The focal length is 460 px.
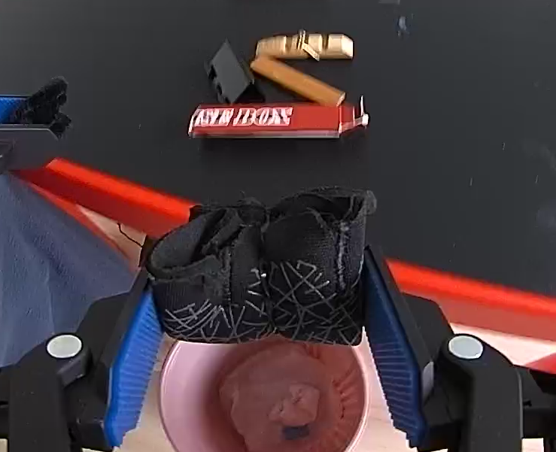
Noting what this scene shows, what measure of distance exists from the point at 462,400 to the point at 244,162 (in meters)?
0.186

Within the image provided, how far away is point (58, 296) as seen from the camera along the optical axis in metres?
0.323

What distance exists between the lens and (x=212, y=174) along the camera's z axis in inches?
9.33

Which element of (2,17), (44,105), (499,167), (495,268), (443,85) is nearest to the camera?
(44,105)

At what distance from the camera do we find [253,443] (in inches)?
22.73

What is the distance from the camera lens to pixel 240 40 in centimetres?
27.8

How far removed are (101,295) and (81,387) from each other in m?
0.338

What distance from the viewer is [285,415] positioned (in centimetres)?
58.9

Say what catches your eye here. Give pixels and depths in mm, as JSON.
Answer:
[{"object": "small black box", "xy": [233, 81], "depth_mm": 251}, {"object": "red box", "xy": [278, 119], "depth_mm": 228}, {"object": "pink bin", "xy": [262, 418], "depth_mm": 590}, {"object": "desk", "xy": [525, 110], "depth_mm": 232}]

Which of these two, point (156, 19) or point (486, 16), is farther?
point (156, 19)

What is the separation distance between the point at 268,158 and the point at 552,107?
169mm

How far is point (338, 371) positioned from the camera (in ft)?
1.781

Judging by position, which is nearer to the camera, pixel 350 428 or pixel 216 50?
pixel 216 50

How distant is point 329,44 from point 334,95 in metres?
0.038

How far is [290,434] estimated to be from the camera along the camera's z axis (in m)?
0.579

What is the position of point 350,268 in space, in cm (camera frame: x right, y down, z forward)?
(1.7, 1.0, 10.6)

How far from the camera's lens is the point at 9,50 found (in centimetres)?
30.7

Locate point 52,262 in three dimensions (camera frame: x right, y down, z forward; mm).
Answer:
(-164, 32, 313)
